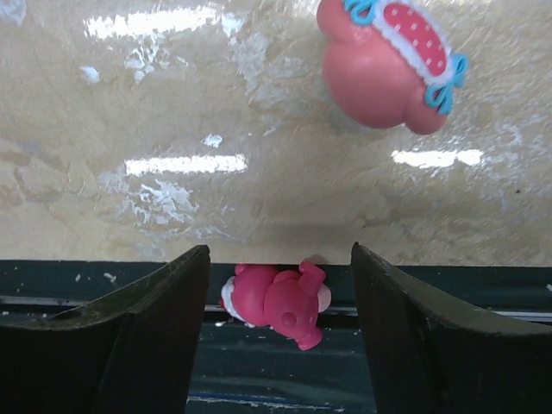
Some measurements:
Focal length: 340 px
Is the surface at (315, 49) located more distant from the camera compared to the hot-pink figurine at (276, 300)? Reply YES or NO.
NO
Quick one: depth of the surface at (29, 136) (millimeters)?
188
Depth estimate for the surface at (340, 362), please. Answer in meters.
0.21
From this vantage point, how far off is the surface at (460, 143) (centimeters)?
16
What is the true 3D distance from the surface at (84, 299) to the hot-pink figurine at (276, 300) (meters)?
0.14
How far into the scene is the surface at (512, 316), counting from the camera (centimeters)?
19
